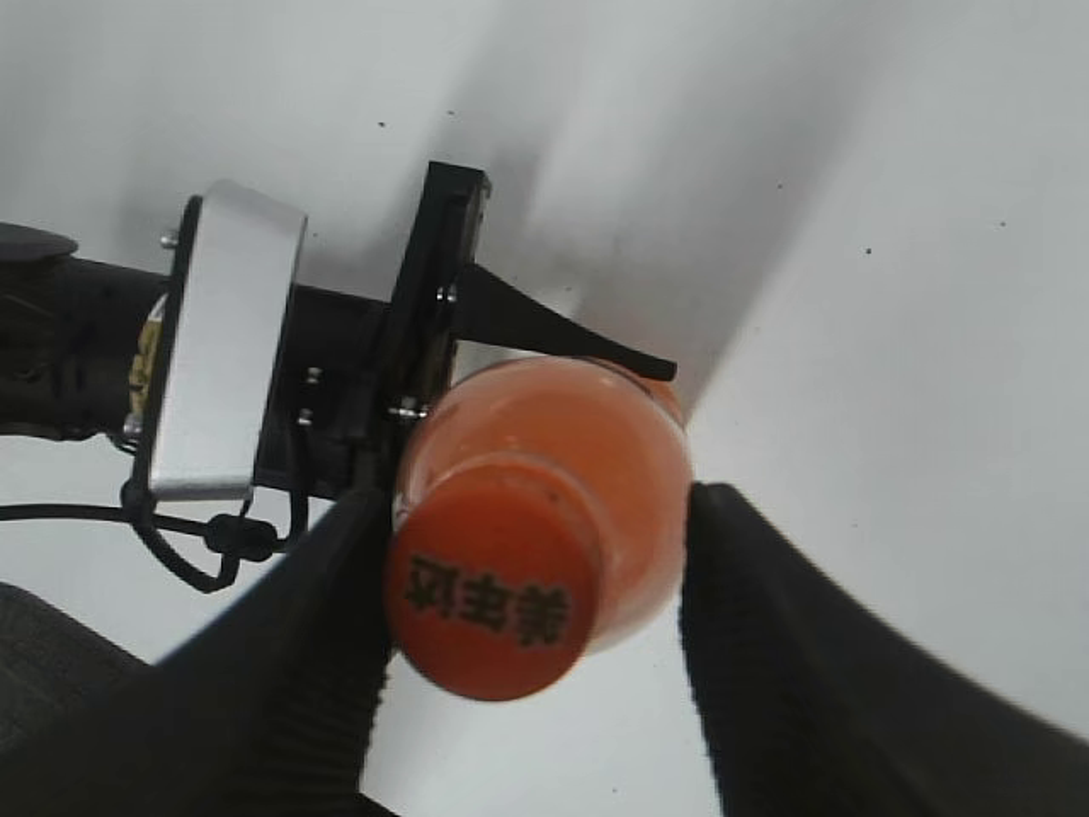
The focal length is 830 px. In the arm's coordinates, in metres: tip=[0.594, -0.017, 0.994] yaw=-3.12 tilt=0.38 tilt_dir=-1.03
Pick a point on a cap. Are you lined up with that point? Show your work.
Cap: at (497, 586)
Where the gripper would land: (540, 552)
Gap right in the picture: about -0.003 m
Gap up in the picture: about 0.001 m
Picture right, in the arm's axes = (cos(yaw), sin(yaw)) = (cos(-3.12), sin(-3.12)) = (-1.000, -0.022)
Picture up, in the arm's axes = (-sin(yaw), cos(yaw)) = (0.022, -1.000)
Move = gap right * picture right + gap up * picture up = -0.003 * (-1.000, -0.022) + 0.001 * (0.022, -1.000) = (0.003, -0.001) m
Target = tip + move = (0.594, -0.017) + (0.003, -0.001) = (0.597, -0.018) m
Distance to move = sqrt(0.003^2 + (-0.001)^2) = 0.003 m
Lined up (within 0.02 m)? 0.003 < 0.02, so yes
